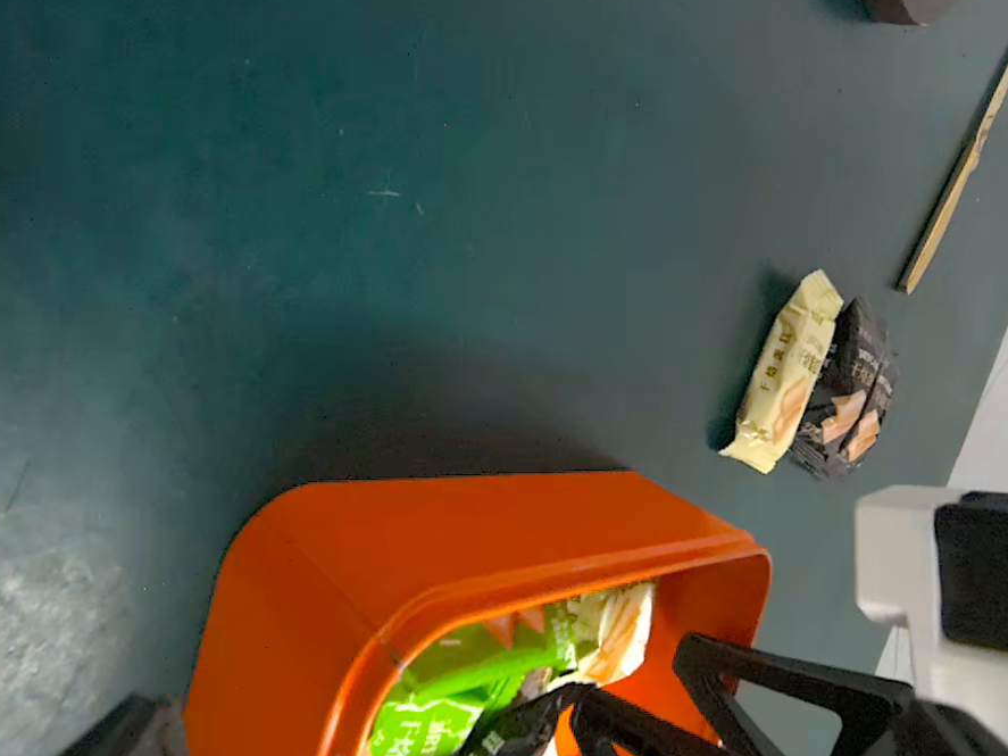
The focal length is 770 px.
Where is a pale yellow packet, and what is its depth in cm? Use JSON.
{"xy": [784, 374], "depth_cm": 33.9}
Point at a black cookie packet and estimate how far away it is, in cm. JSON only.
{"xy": [844, 416], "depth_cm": 38.6}
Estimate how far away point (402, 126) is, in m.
0.181
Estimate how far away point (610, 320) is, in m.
0.259
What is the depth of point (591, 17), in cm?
21.6
